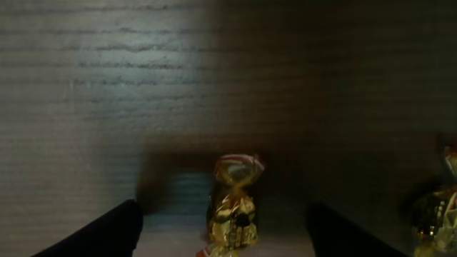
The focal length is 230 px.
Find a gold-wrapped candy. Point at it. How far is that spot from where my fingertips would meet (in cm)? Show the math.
Where the fingertips would meet: at (228, 202), depth ≈ 9.9 cm
Gold-wrapped candy: at (234, 207), depth ≈ 8.4 cm
Ahead = object depth − fingertip depth = 8.4 − 9.9 = -1.5 cm
Right of the fingertips ≈ 0.2 cm
Down from the fingertips ≈ -0.3 cm
Distance = √(ahead² + right² + down²) = √((-1.5)² + 0.2² + (-0.3)²) = 1.5 cm
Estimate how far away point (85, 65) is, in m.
0.076
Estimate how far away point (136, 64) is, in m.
0.076
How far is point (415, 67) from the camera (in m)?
0.077
